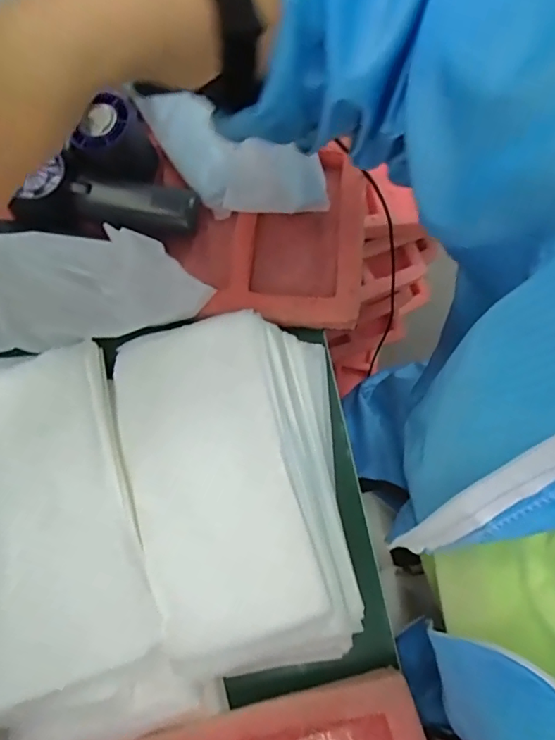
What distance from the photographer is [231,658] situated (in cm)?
34.7

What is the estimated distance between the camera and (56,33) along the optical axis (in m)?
0.232

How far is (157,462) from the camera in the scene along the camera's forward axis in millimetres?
392

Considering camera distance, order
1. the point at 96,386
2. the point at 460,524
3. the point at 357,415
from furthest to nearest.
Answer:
the point at 357,415, the point at 96,386, the point at 460,524

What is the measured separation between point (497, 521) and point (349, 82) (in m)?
0.238

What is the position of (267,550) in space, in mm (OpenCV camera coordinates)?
(-7, 134, 371)

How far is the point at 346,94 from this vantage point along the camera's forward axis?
28.8cm

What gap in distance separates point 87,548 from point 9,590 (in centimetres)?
5.4

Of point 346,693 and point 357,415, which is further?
point 357,415

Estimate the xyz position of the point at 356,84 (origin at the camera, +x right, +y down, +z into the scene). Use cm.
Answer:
(4.4, -15.3, 28.5)

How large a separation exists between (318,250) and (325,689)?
13.48 inches

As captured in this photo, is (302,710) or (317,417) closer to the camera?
(302,710)

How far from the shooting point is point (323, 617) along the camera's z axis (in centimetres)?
34.0

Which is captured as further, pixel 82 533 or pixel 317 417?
pixel 317 417

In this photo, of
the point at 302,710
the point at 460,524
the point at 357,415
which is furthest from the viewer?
the point at 357,415

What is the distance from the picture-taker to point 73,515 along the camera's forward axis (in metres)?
0.366

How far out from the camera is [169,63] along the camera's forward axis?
262mm

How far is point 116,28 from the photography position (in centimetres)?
24.1

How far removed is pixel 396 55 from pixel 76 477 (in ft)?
1.112

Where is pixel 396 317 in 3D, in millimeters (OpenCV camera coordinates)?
(202, -87, 860)

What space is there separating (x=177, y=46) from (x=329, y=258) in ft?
0.729

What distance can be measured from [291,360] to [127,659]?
0.243 meters

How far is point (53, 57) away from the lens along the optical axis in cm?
23.6
